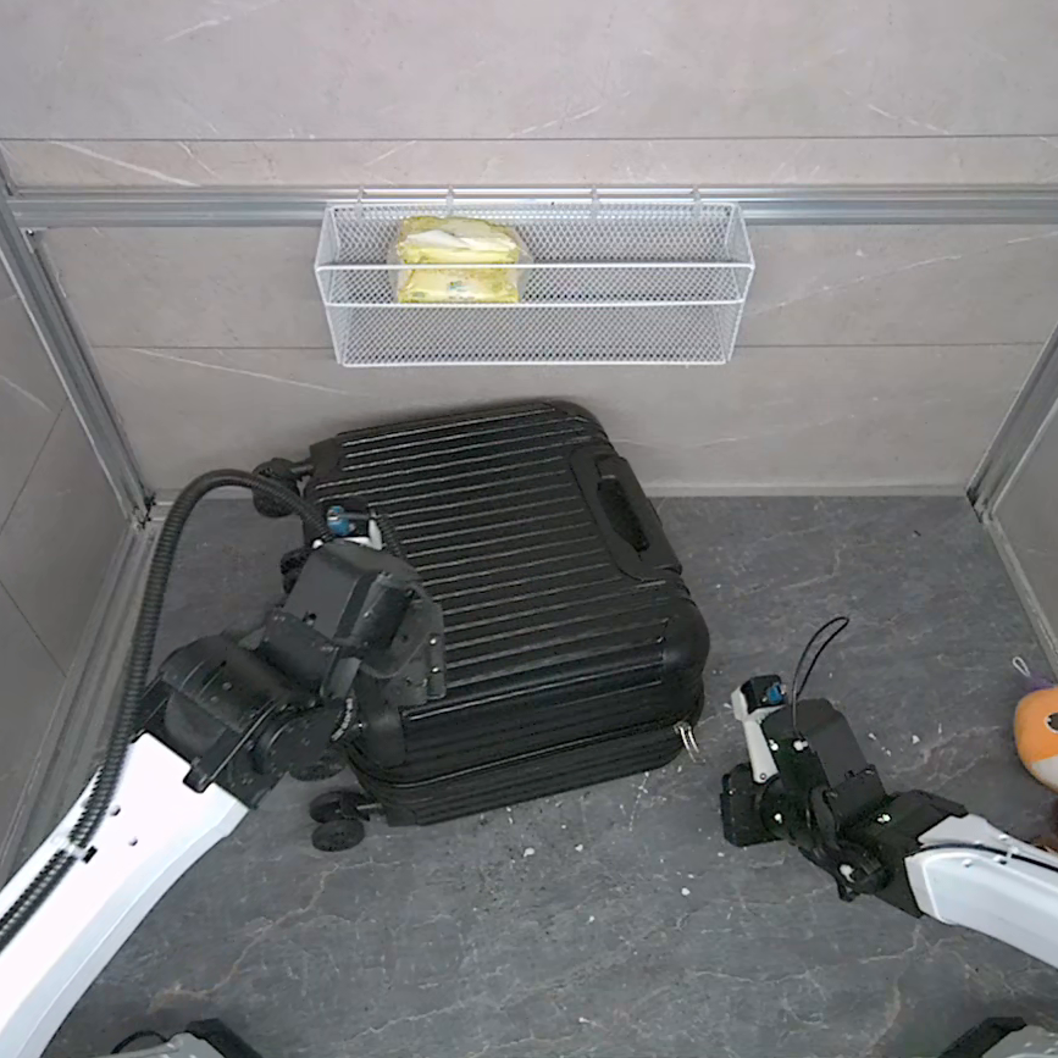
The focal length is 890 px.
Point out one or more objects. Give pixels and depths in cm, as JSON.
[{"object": "white wire mesh basket", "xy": [596, 281], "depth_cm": 91.4}, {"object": "yellow packet in basket", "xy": [439, 261], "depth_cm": 89.0}]
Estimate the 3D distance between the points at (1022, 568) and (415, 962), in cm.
95.2
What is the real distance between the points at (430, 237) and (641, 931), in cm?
70.5
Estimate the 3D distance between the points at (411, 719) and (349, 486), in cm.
28.6
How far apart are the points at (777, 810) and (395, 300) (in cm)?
60.4
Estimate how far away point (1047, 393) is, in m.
1.098
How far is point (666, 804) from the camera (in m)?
0.948
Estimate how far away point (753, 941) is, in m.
0.857
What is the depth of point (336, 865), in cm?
90.0
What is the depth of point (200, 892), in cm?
88.9
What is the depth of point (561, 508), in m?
0.928
